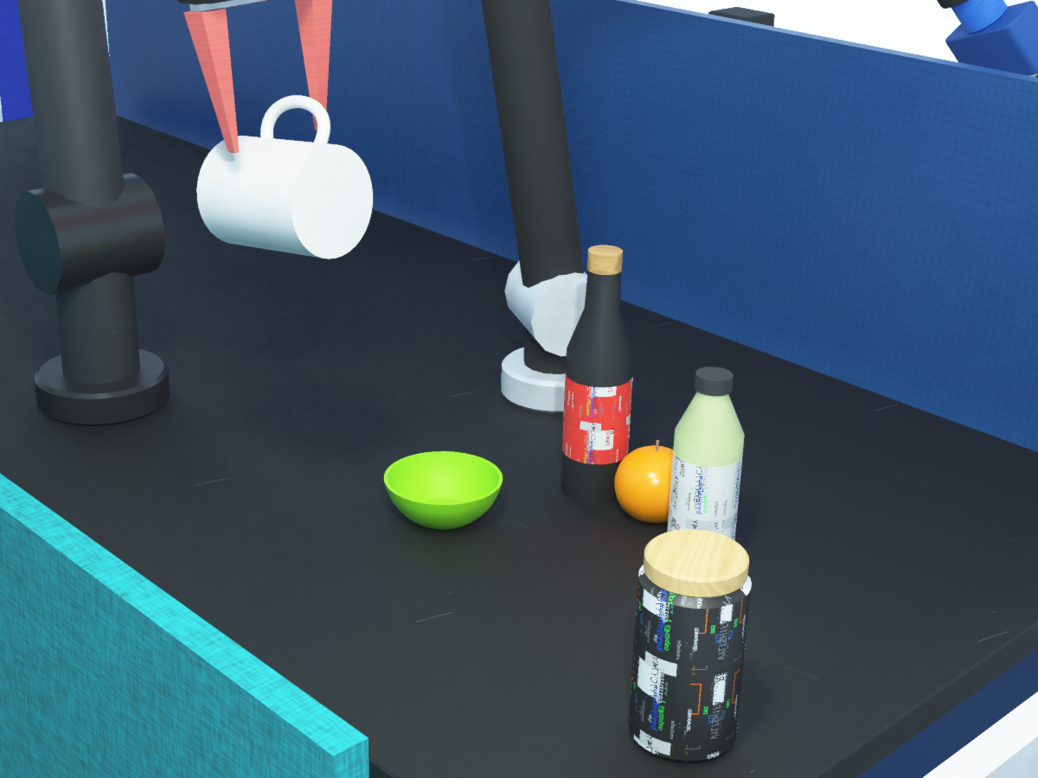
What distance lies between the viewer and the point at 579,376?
137.5 cm

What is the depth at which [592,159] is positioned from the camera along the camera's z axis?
1.946m

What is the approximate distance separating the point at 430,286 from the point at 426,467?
0.557 meters

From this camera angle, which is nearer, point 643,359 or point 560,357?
point 560,357

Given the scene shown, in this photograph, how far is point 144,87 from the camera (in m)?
2.676

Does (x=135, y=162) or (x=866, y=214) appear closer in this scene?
(x=866, y=214)

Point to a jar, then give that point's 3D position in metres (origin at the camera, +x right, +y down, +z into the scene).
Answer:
(689, 645), at (0.112, 0.168, 1.028)

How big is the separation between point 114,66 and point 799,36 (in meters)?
1.470

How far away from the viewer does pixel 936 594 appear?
1.288 metres

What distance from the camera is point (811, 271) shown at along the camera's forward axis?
1.744 metres

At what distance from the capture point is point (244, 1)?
1166 mm

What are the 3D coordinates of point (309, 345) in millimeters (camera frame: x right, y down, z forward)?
(-234, -49, 1749)

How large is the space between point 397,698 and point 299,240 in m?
0.349

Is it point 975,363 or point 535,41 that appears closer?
point 535,41

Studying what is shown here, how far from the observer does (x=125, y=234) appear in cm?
149.7

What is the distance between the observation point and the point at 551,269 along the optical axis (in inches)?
61.17

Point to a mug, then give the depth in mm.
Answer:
(287,190), 1172 mm

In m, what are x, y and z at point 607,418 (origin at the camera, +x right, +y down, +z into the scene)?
(0.078, 0.026, 1.385)

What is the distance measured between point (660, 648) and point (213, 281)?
1.055 m
